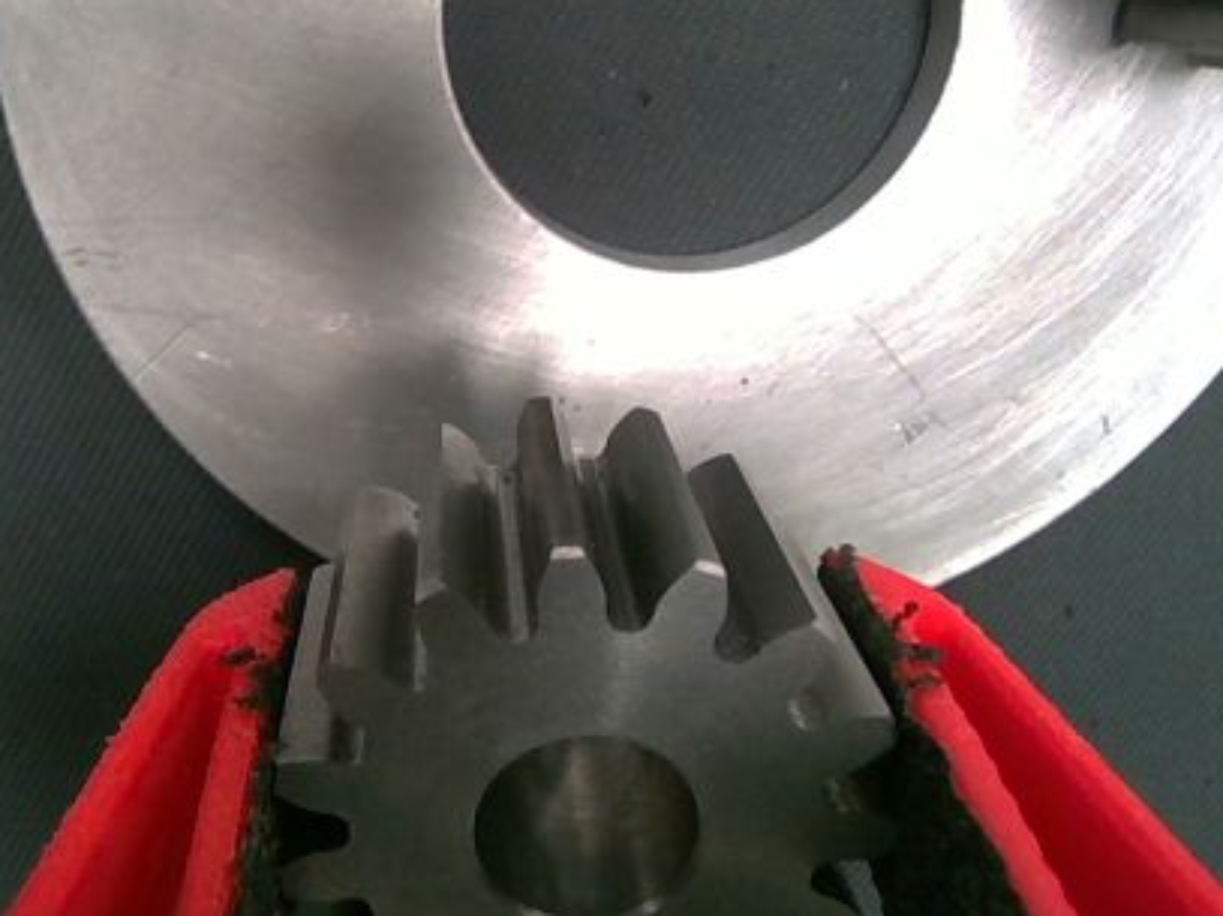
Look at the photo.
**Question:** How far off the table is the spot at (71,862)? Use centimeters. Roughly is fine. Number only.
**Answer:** 7

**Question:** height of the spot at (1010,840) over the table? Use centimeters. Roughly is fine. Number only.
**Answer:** 7

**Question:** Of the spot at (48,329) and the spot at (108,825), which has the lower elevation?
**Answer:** spot at (48,329)

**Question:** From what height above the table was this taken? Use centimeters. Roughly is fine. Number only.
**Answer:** 12

